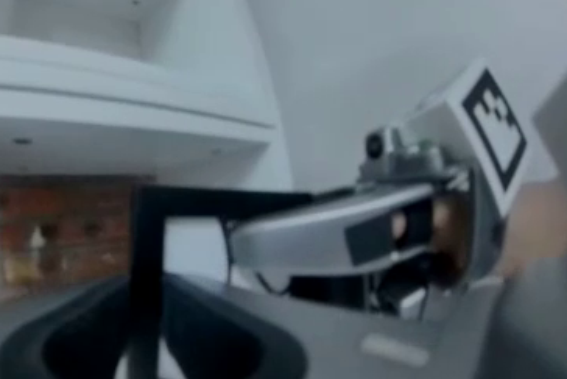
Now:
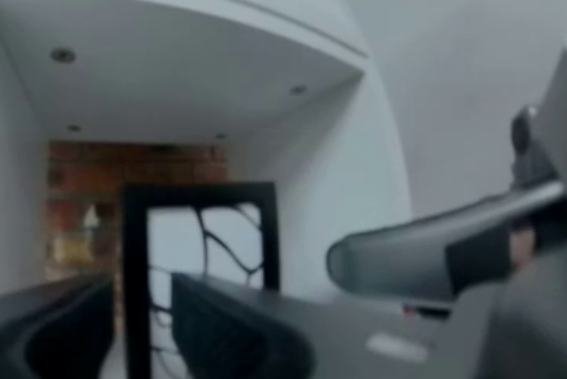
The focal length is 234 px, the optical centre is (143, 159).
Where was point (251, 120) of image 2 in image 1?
[179, 164]
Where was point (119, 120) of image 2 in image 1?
[64, 165]
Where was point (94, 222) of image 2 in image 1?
[40, 242]
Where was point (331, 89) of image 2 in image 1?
[244, 150]
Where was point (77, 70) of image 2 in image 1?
[31, 147]
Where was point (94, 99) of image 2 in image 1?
[44, 157]
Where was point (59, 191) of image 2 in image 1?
[5, 214]
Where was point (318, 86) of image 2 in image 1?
[233, 150]
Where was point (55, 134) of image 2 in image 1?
[3, 171]
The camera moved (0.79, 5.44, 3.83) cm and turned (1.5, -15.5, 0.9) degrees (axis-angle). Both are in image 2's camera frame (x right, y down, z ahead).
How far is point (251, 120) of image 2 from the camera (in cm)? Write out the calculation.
Same point in image 1: (179, 164)
Lens distortion: too large to triangulate
Depth: about 24.1 cm
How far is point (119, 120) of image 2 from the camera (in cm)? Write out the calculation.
Same point in image 1: (64, 165)
Lens distortion: small
Without the rotation = (64, 165) rotated by (-1.5, 15.5, -0.9) degrees = (130, 171)
Disparity in y = 171 - 120 = 51 px
Pixels from centre = 171 - 159 = 12 px
Depth = (focal length * move down - pixels from centre * move ahead) / disparity = (234 * 5.44 - 12 * 3.83) / 51 = (1272.96 - 45.96) / 51 = 1227 / 51 = 24.1 cm
